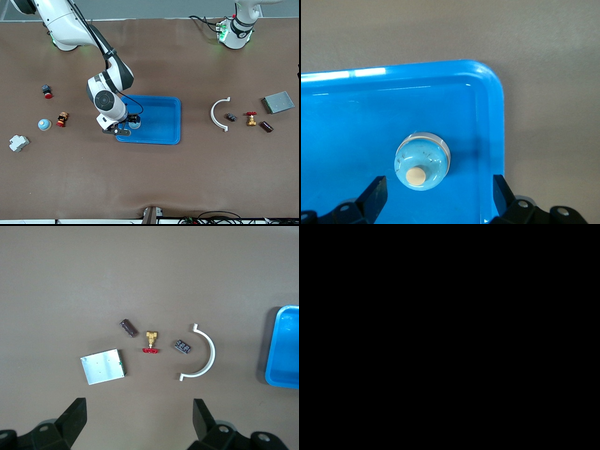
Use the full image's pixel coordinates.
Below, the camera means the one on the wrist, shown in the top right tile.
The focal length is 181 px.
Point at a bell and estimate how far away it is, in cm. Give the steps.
Location: (423, 160)
Edges: (417, 190), (427, 132)
Apparent span = sqrt((427 - 417)^2 + (190 - 132)^2) = 59 px
Physical span: about 6.4 cm
Depth = focal length * physical span / apparent span = 181 * 6.4 / 59 = 19.6 cm
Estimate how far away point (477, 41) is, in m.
0.19
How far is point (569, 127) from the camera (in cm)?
20.3
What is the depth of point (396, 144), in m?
0.22
